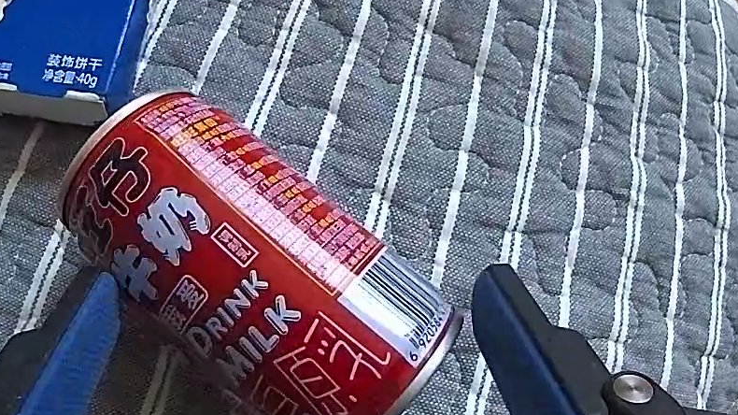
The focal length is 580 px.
Prompt: Please compare the striped cover and the red can and say which is nearer to the camera.
(A) the striped cover
(B) the red can
Response: B

Prompt: Would you mind estimating how wide the red can is?
(A) 6.2 cm
(B) 4.3 cm
Response: B

Prompt: The red can at (321, 334) from the striped cover at (518, 85), distance?
(A) 23.4 cm
(B) 12.0 cm
Response: B

